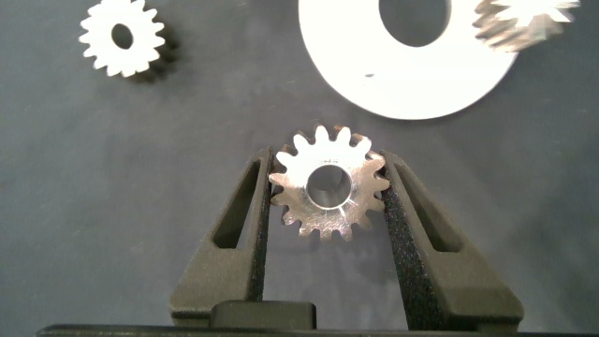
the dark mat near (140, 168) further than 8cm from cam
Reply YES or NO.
YES

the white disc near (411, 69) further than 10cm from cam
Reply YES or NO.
YES

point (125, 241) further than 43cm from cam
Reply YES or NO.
NO

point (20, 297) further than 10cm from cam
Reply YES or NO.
YES

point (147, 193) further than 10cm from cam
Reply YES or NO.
YES

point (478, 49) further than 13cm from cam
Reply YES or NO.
YES

